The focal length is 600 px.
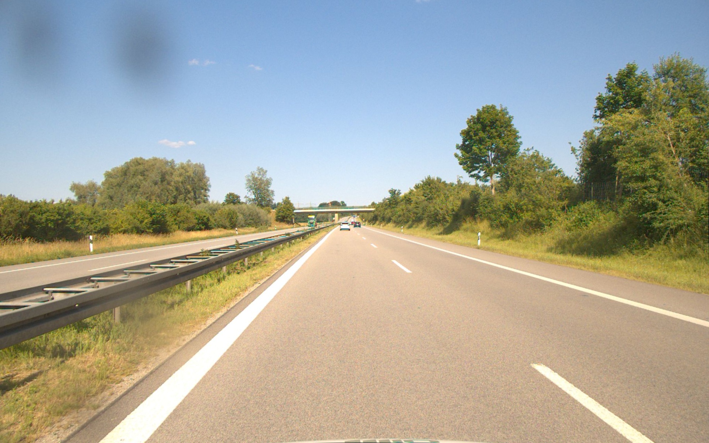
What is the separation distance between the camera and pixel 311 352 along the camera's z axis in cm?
696

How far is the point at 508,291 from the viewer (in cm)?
1355

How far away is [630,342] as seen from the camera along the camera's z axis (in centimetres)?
773

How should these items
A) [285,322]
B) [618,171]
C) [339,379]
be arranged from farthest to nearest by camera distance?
1. [618,171]
2. [285,322]
3. [339,379]

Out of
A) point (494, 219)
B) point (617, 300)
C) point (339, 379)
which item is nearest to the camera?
point (339, 379)

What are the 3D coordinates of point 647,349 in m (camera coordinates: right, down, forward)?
(3.53, 1.54, 7.32)

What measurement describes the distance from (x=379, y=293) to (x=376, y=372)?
6.62 meters

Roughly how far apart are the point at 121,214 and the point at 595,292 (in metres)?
62.7

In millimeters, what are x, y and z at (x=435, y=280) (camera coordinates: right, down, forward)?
(1994, 1566, 15810)

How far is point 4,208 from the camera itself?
4285cm

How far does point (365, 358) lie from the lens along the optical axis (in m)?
6.75

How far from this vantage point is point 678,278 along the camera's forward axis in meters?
16.4

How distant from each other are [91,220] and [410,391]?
2355 inches

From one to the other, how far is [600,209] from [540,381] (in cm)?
2982

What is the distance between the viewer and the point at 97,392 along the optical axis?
518 cm

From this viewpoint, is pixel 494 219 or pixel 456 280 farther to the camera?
pixel 494 219

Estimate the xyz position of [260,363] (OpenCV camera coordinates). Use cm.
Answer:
(-107, 149, 638)

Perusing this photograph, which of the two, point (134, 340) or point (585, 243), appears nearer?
point (134, 340)

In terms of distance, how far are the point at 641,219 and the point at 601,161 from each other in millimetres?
13706

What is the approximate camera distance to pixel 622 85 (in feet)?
113

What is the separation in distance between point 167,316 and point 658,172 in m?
20.8

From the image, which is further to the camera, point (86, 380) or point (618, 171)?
point (618, 171)

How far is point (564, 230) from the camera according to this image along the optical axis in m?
33.9
